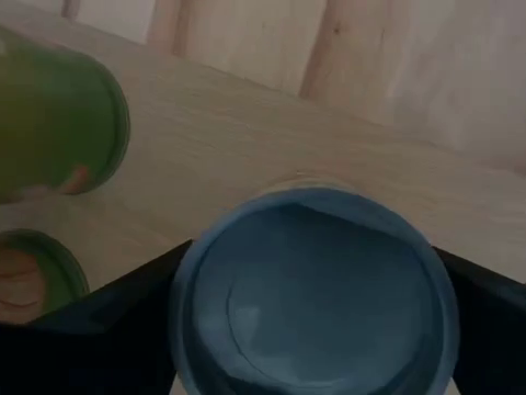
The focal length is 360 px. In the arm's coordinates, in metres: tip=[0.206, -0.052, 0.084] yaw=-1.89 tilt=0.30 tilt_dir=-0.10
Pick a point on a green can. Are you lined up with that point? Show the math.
Green can: pixel (30, 111)
Going straight down, the gripper lands at: (314, 263)
Gap right in the picture ≈ -0.086 m
Gap up in the picture ≈ 0.047 m
Picture right, in the arm's axes = (cos(yaw), sin(yaw)) = (cos(-1.89), sin(-1.89)) = (-0.314, -0.949)
Picture up, in the arm's axes = (-sin(yaw), cos(yaw)) = (0.949, -0.314)
Move = gap right · picture right + gap up · picture up = -0.086 · (-0.314, -0.949) + 0.047 · (0.949, -0.314) = (0.072, 0.067) m
Goal = tip + move = (0.206, -0.052) + (0.072, 0.067) = (0.278, 0.015) m
Length of the move = √(0.072² + 0.067²) = 0.098 m
Lined up (within 0.02 m)? 0.098 ≥ 0.02, so no
